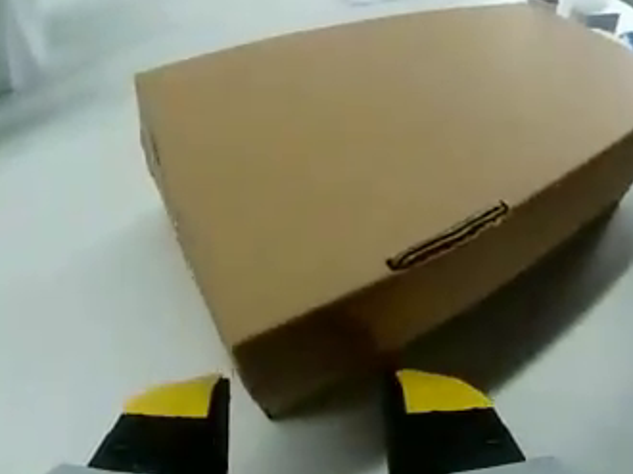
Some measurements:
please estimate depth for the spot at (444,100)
16.5 centimetres.

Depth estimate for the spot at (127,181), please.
25.5 centimetres.

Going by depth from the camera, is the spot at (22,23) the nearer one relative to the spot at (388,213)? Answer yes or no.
No.

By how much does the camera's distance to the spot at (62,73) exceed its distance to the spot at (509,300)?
14.7 centimetres.

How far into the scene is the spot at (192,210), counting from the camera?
12.9 centimetres.

